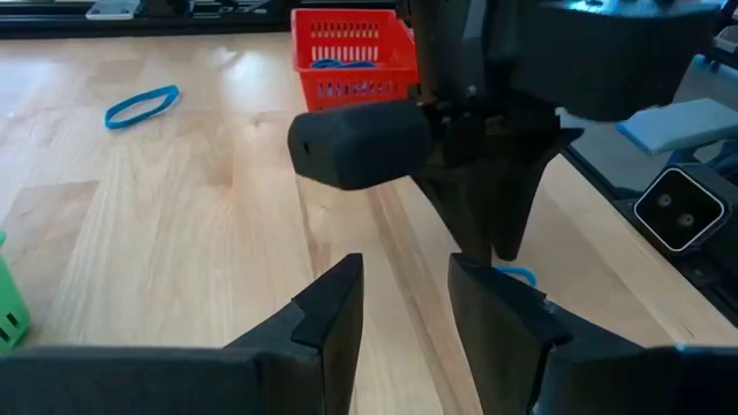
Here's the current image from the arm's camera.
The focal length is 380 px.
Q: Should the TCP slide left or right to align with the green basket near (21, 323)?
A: left
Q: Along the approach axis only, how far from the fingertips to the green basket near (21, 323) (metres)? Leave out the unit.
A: 0.054
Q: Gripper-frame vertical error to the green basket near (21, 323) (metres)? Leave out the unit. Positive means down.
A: 0.057
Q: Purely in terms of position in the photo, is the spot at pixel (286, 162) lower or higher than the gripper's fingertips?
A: higher
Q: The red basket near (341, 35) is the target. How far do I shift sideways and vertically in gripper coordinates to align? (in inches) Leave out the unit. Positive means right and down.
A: (-1.8, -3.9)
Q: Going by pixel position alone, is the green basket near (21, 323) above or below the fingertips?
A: below
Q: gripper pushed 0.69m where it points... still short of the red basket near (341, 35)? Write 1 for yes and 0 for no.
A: 0
